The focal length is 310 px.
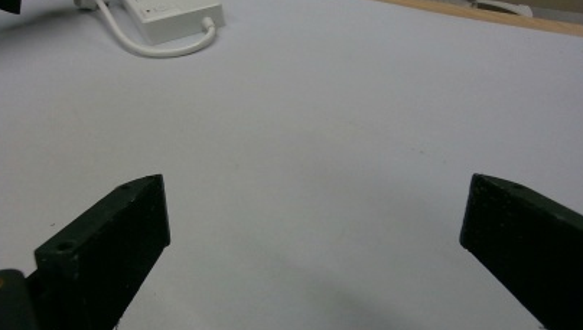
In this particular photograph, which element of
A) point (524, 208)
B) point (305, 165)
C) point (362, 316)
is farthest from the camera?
point (305, 165)

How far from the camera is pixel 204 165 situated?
0.655 ft

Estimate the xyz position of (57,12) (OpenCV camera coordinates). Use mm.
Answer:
(-305, -199, 398)

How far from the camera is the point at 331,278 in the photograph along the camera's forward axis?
14.6 centimetres

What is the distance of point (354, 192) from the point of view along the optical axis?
0.182m

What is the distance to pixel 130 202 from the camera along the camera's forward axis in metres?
0.074

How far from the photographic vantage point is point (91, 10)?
396mm

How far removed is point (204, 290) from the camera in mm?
144

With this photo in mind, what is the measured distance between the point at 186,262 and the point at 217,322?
3.4 cm

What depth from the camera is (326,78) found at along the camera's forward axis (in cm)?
26.6

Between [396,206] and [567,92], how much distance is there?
186 mm

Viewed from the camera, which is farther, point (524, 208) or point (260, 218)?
point (260, 218)

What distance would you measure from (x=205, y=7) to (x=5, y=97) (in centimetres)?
19.9

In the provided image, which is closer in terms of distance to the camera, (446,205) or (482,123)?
(446,205)

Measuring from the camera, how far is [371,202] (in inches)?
6.93

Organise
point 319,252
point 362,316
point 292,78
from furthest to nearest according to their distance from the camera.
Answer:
point 292,78 > point 319,252 > point 362,316

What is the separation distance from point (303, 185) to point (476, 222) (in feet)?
0.348

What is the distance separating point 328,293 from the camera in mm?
142

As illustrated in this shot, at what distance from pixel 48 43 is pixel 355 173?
0.361 m

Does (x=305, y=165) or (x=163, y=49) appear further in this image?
(x=163, y=49)

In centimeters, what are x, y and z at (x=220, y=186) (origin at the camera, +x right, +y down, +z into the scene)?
(-4.3, 1.3, 18.7)

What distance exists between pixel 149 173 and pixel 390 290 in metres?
0.153

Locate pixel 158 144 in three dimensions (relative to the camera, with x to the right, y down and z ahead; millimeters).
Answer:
(-92, -14, 214)
